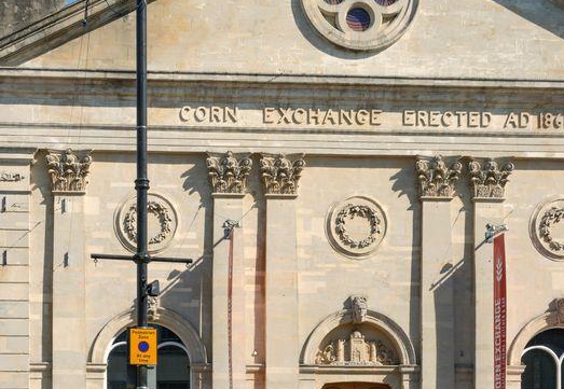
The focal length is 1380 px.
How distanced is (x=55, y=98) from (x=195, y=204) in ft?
12.7

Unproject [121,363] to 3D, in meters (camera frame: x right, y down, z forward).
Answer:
(-3.54, 3.74, 30.80)

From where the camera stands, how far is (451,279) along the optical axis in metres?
31.0

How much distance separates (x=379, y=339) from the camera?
102 ft

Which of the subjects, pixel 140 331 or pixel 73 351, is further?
pixel 73 351

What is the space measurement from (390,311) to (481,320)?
6.71 feet

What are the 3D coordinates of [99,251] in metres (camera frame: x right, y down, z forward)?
(-4.02, 1.27, 30.90)

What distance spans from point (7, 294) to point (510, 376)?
11277mm

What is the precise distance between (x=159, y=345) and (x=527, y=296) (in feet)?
27.6

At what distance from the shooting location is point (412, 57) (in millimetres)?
31660

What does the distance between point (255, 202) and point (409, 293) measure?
4044 millimetres

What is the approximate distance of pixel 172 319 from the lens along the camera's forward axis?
30795 mm

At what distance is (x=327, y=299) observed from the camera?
3099cm

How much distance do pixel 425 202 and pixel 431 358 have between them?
3538 millimetres

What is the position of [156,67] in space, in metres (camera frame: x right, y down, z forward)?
(-2.78, -2.84, 31.28)

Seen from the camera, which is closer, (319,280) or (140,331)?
(140,331)

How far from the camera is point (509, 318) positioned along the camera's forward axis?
31.0 meters

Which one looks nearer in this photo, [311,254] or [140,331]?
[140,331]

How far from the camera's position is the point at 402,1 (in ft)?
104

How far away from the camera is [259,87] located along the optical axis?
3118cm

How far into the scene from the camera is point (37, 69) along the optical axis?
30838 mm
